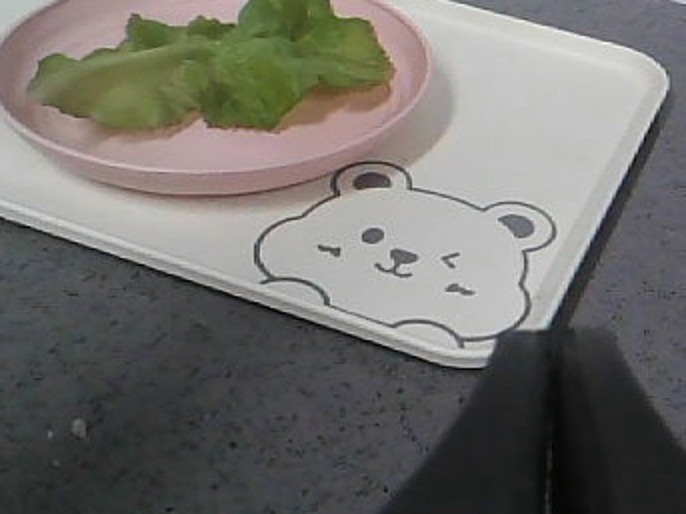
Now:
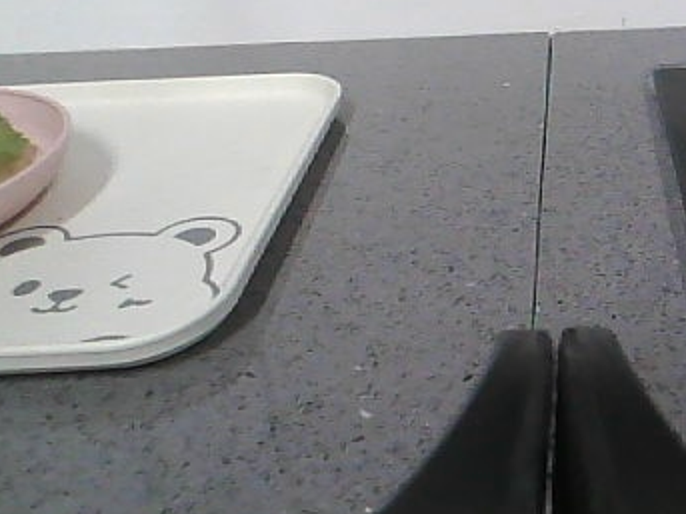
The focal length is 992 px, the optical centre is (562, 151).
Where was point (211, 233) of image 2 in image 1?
[530, 226]
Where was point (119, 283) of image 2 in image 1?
[448, 259]
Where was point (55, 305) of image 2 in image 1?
[394, 266]
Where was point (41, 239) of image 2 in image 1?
[388, 179]
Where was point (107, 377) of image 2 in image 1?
[428, 366]
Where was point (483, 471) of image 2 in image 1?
on the gripper
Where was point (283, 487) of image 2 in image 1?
out of view
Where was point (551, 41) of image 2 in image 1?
out of view
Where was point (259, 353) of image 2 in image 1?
hidden
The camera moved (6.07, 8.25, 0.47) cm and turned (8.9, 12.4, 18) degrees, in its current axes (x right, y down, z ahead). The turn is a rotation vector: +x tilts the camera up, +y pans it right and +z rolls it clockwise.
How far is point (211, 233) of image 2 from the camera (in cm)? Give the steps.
In image 1: (530, 226)
Lens distortion: small
Corrected for the turn = (530, 226) rotated by (-8.9, -12.4, -18) degrees = (361, 428)
Shift in y = 428 − 233 = 195 px
Pixels from centre = 428 − 151 = 277 px
Depth = (focal length × move down − pixels from centre × move ahead) / shift = (992 × 8.25 − 277 × 0.47) / 195 = (8184 − 130.19) / 195 = 8053.81 / 195 = 41.3 cm
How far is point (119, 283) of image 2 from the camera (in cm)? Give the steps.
In image 1: (448, 259)
Lens distortion: small
Corrected for the turn = (448, 259) rotated by (-8.9, -12.4, -18) degrees = (285, 494)
Shift in y = 494 − 283 = 211 px
Pixels from centre = 494 − 151 = 343 px
Depth = (focal length × move down − pixels from centre × move ahead) / shift = (992 × 8.25 − 343 × 0.47) / 211 = (8184 − 161.21) / 211 = 8022.79 / 211 = 38.0 cm
